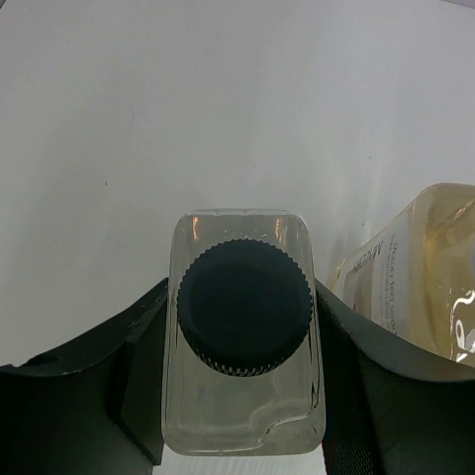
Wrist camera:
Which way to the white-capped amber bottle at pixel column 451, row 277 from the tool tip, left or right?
For the white-capped amber bottle at pixel column 451, row 277, it's right.

